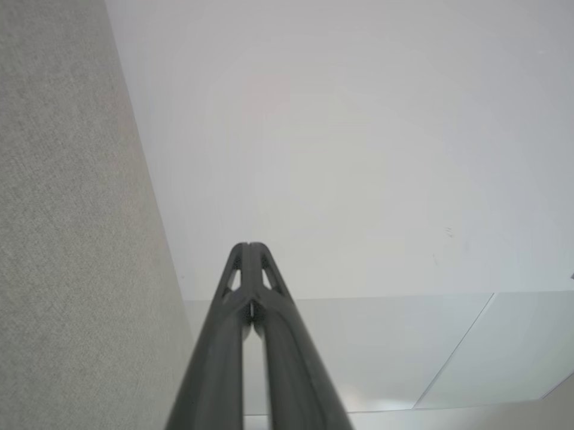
What distance separates the spot at pixel 42,28 from the camera in centimeters? I'd estimate 17.5 cm.
From where this photo was taken, how far away is the spot at pixel 71,294 in centimeters? Close to 20.2 cm.
whats closer to the camera the spot at pixel 283,185 or the spot at pixel 20,57 Should be the spot at pixel 20,57.
Checking: how far is the spot at pixel 292,219 from my camera right now in centimeters? The spot at pixel 292,219 sits about 67.4 cm away.
